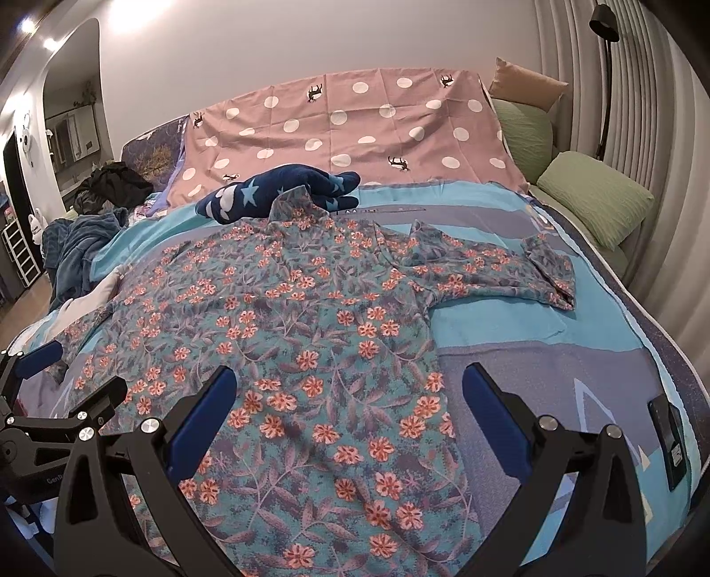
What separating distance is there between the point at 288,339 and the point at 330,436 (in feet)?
0.34

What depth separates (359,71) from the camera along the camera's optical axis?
95.0cm

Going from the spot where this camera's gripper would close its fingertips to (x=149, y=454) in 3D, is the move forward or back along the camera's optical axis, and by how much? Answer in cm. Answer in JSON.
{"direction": "back", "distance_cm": 8.2}

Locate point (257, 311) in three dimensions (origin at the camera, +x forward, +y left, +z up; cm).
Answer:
(28.1, 10.1, -2.5)

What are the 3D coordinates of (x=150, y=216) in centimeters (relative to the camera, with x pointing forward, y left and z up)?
(83.9, 79.9, 28.2)

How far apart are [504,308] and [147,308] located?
0.45m

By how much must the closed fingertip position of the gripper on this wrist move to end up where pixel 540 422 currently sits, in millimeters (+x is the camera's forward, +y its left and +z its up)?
(-69, -56, -4)

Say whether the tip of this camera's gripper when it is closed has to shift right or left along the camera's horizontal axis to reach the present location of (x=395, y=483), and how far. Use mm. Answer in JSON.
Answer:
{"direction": "right", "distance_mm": 26}

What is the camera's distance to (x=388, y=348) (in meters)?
0.23

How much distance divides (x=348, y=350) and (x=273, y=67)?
4.514 feet

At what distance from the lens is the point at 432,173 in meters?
0.83

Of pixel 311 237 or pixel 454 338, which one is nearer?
pixel 454 338

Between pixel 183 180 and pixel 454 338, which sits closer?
pixel 454 338

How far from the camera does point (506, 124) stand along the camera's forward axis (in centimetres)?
90.7

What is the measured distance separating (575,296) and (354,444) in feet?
1.24

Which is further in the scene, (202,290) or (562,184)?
(562,184)

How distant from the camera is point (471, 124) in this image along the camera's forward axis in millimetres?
909

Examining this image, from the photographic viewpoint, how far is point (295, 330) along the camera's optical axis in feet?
0.84

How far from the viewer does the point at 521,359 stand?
0.21 m

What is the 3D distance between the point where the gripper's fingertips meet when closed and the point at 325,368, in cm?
9.5

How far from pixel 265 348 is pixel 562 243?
0.60 m

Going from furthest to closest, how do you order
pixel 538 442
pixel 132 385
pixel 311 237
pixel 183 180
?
pixel 183 180
pixel 311 237
pixel 132 385
pixel 538 442

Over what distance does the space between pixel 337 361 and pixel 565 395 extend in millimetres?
212

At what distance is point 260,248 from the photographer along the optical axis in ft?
1.29

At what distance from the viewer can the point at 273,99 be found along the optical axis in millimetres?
983

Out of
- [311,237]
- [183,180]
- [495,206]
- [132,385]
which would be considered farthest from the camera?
[183,180]

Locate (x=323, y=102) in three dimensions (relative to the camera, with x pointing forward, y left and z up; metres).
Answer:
(0.969, 0.122, 0.791)
